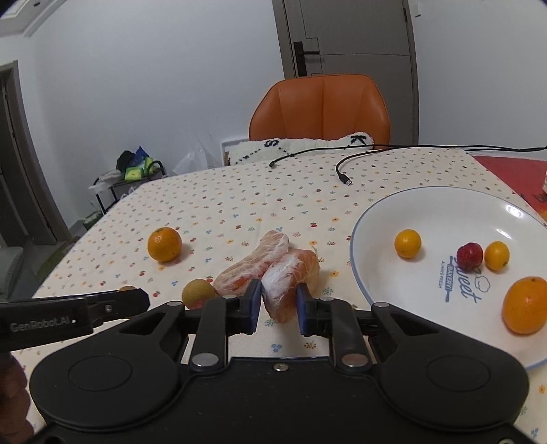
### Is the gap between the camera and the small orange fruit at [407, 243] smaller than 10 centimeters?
No.

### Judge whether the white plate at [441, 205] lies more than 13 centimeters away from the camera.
Yes.

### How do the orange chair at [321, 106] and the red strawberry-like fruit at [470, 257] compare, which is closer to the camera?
The red strawberry-like fruit.

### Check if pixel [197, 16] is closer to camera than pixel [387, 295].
No.

